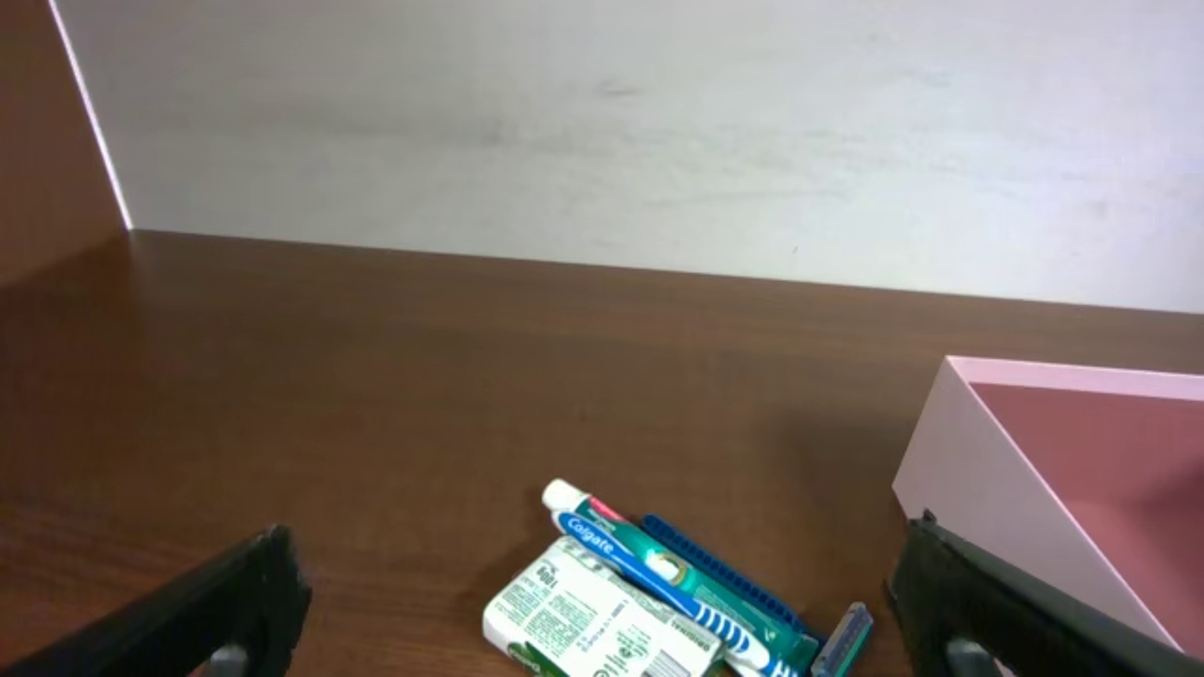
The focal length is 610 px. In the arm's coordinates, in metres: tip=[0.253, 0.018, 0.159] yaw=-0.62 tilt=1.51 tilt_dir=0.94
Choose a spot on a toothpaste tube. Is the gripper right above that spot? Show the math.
Toothpaste tube: pixel (792, 647)
Where the gripper would land: below the picture
Error right in the picture ~ 0.090 m
Error up in the picture ~ 0.094 m
Picture right, in the arm's axes = (cos(yaw), sin(yaw)) = (cos(-0.62), sin(-0.62)) = (0.814, -0.581)
Picture up, in the arm's axes = (-sin(yaw), cos(yaw)) = (0.581, 0.814)
Move = error right * picture right + error up * picture up = 0.090 * (0.814, -0.581) + 0.094 * (0.581, 0.814) = (0.128, 0.024) m
New position = tip + move = (0.253, 0.018) + (0.128, 0.024) = (0.381, 0.042) m
Length of the move = sqrt(0.128**2 + 0.024**2) = 0.130 m
Lined up (within 0.02 m)? 0.130 >= 0.02, so no
